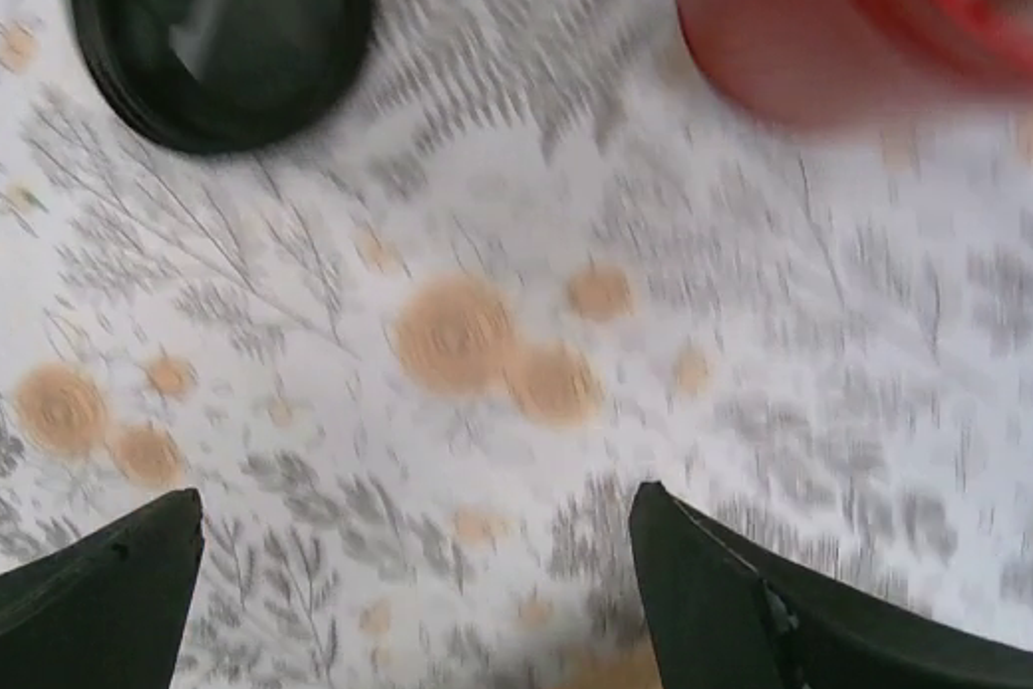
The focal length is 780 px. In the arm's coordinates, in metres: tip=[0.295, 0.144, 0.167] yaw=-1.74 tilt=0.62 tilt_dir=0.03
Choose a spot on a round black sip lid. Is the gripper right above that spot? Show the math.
Round black sip lid: pixel (221, 30)
Going straight down, the gripper lands at: (481, 351)
Offset right in the image ≈ -0.080 m
Offset up in the image ≈ 0.108 m
Image right, in the arm's axes = (cos(yaw), sin(yaw)) = (cos(-1.74), sin(-1.74)) = (-0.168, -0.986)
Image up, in the arm's axes = (-sin(yaw), cos(yaw)) = (0.986, -0.168)
Move = offset right × image right + offset up × image up = -0.080 × (-0.168, -0.986) + 0.108 × (0.986, -0.168) = (0.120, 0.061) m
Target = tip + move = (0.295, 0.144) + (0.120, 0.061) = (0.415, 0.205) m
Length of the move = √(0.120² + 0.061²) = 0.135 m
Lined up (within 0.02 m)? 0.135 ≥ 0.02, so no
